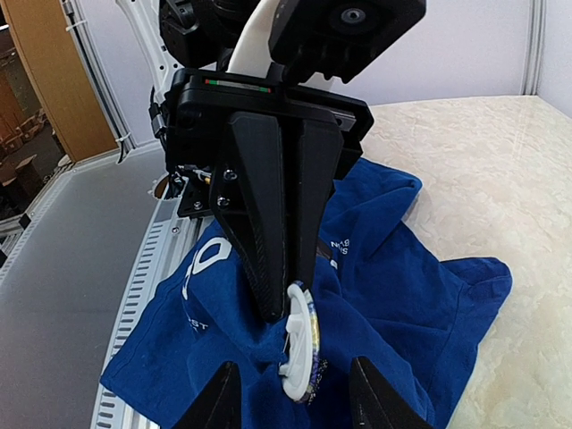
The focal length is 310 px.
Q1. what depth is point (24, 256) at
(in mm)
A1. 412

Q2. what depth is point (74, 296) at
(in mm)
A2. 327

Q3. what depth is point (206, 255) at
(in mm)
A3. 153

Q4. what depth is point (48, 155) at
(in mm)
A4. 3069

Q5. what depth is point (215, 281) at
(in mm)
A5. 133

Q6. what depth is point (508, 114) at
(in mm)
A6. 486

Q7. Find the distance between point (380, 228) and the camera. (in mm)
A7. 304

